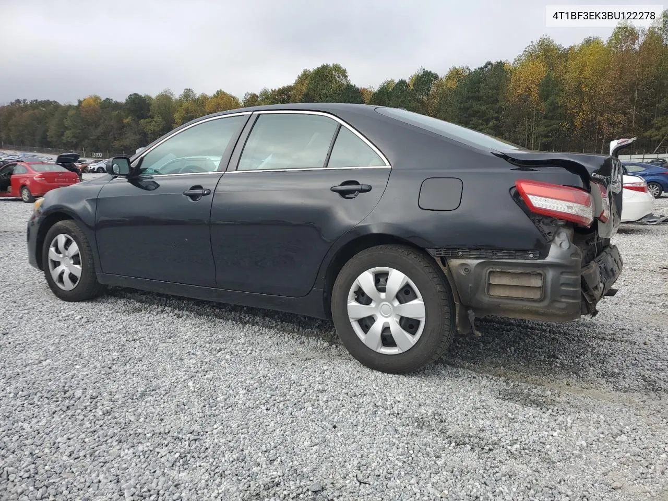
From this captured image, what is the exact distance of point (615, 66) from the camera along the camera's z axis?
4906 cm

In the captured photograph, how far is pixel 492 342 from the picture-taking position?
11.6 feet

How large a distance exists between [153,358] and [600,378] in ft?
8.93

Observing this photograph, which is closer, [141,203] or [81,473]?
[81,473]

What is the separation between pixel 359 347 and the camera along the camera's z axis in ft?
9.95

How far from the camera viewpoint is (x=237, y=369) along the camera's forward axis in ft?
10.2

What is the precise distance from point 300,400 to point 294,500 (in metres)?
0.79

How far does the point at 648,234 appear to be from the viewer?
370 inches

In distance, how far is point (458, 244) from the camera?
272cm

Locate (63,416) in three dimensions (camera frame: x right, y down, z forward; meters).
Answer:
(-1.33, 0.82, 2.51)

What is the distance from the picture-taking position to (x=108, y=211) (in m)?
4.14

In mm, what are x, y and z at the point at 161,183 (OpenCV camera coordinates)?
(-1312, -510, 3898)

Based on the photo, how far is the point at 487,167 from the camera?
107 inches

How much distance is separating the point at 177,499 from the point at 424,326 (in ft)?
4.93

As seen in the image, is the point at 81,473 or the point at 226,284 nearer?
the point at 81,473

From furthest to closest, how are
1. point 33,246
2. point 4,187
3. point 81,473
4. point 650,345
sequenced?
point 4,187
point 33,246
point 650,345
point 81,473

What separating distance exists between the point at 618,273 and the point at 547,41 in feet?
234

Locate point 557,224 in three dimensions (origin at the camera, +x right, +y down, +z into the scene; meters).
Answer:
(1.11, -0.13, 2.55)

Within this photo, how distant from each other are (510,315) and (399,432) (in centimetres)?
87

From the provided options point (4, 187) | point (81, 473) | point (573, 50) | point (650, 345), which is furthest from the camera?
point (573, 50)

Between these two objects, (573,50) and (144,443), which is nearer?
(144,443)

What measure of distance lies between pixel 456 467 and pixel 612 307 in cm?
314

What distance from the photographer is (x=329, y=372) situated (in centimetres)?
307
